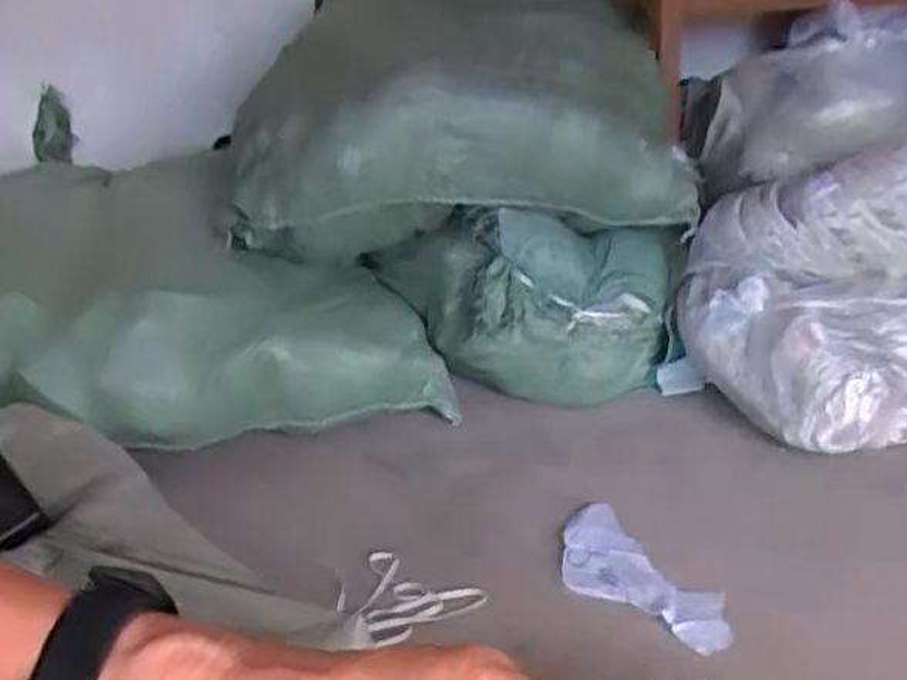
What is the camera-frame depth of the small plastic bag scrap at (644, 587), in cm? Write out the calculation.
Opposite edges: (564, 523), (725, 649)
Real size across the line of sight ≈ 25.3 cm
Size in the image = sqrt((725 - 564)^2 + (649 - 523)^2) = 204 px
Focal length ≈ 970 px
Depth = focal length * real size / size in the image = 970 * 25.3 / 204 = 120.3 cm
